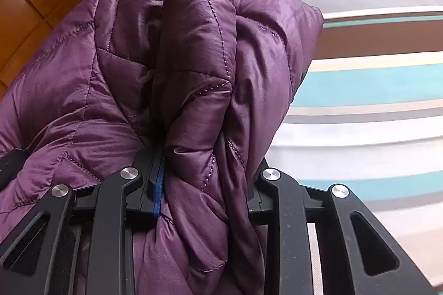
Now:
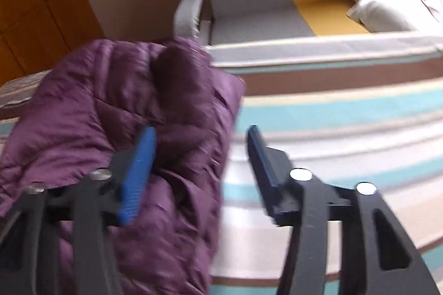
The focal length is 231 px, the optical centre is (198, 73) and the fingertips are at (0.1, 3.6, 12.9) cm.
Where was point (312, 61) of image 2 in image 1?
[390, 14]
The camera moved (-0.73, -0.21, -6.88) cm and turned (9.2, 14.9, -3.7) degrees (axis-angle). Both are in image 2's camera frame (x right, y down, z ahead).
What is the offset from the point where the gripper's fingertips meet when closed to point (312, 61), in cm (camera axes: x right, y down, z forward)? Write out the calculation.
In image 1: (390, 14)
Lens distortion: too large to triangulate
Estimated depth ≈ 31.6 cm
Right of the camera ≈ 17.1 cm
Down from the camera ≈ -1.8 cm
From the fingertips = (right, down, depth) - fingertips = (17.1, -1.8, 31.6) - (0.1, 3.6, 12.9) = (17.0, -5.4, 18.7) cm
Between the fingers? no
